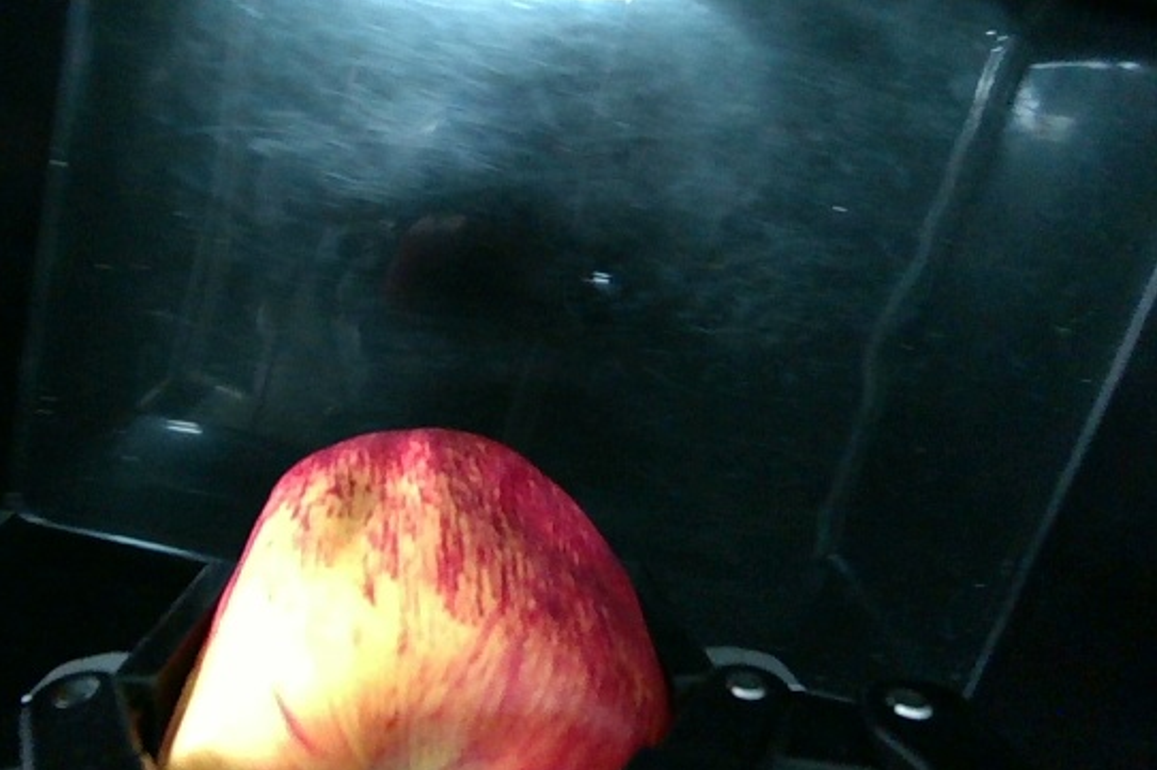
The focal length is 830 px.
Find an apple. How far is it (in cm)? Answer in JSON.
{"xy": [430, 617], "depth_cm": 9.6}
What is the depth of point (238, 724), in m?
0.09
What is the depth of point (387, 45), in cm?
21.1
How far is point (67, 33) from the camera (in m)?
0.21
